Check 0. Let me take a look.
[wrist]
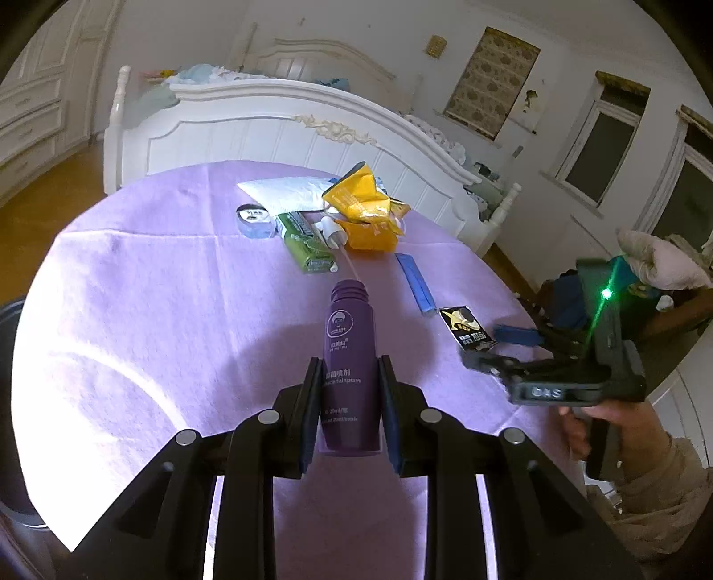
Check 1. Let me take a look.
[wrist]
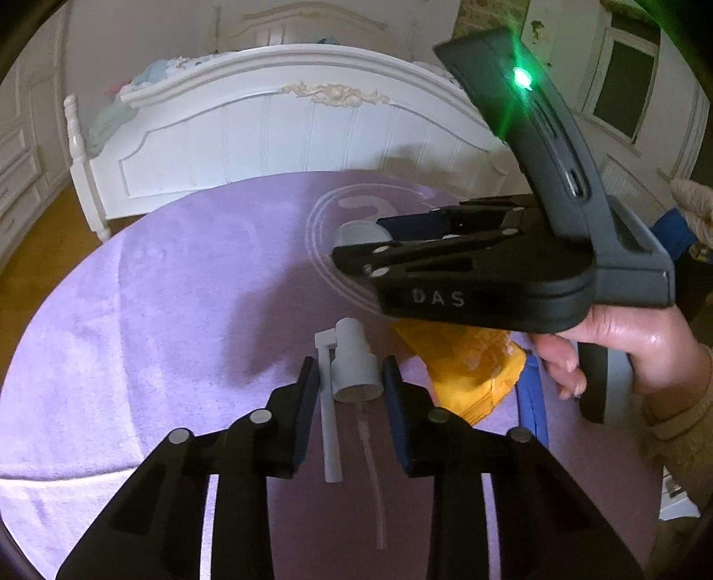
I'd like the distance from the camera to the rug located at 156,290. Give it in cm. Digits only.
12.8
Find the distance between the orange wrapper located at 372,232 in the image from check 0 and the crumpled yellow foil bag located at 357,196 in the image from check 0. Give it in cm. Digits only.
5.0
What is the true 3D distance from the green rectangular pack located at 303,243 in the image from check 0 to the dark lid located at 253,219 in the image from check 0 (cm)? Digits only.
5.6
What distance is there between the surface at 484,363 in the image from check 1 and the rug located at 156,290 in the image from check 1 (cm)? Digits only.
17.4
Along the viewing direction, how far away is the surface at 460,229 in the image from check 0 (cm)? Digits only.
129.5
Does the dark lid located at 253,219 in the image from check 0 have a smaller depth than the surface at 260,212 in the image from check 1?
no
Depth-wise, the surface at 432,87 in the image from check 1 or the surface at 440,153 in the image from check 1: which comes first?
surface at 432,87 in the image from check 1
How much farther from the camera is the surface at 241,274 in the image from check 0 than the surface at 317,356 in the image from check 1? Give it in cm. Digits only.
6.7
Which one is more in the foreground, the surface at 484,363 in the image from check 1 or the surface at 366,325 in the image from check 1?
surface at 484,363 in the image from check 1
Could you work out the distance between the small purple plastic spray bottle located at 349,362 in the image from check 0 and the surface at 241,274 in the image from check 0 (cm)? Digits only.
12.7
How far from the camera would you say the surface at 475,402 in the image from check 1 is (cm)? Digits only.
10.6
